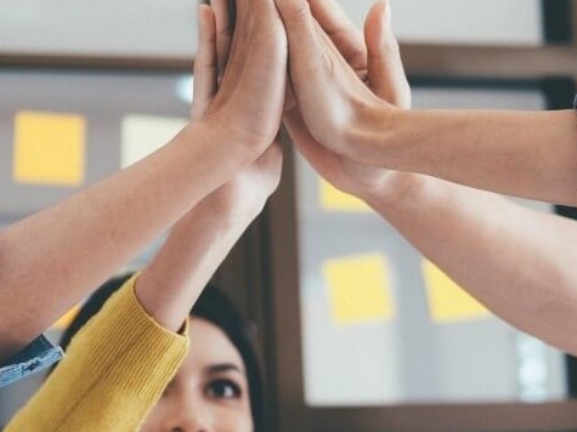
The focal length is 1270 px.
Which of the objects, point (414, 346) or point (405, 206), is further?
point (414, 346)

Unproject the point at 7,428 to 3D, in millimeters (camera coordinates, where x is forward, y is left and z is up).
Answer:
(1554, 343, -260)

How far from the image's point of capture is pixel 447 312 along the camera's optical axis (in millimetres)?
2128

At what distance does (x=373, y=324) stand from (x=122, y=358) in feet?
2.36

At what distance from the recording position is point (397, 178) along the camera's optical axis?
1510 millimetres

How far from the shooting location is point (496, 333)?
217cm

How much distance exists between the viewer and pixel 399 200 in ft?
5.00

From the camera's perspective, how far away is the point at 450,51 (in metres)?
2.08

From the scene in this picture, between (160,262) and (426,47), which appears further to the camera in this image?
(426,47)

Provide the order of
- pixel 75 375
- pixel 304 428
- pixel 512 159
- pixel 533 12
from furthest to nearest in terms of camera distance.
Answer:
pixel 533 12 → pixel 304 428 → pixel 75 375 → pixel 512 159

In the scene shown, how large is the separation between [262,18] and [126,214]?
12.3 inches

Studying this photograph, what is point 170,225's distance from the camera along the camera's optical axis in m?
1.36

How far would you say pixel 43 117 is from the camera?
198 centimetres

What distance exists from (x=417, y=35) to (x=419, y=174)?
867 millimetres

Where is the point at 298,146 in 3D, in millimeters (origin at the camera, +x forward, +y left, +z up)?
(1600, -12, 88)

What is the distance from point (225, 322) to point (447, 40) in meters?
0.65

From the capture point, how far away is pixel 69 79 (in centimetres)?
199

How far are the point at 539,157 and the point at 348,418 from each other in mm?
894

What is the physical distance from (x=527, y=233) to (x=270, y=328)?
565mm

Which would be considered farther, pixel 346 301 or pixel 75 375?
pixel 346 301

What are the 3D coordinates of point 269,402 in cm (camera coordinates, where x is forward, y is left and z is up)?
(194, 3, -28)

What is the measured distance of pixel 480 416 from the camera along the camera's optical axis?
2.02 metres

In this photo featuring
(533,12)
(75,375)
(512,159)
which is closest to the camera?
(512,159)
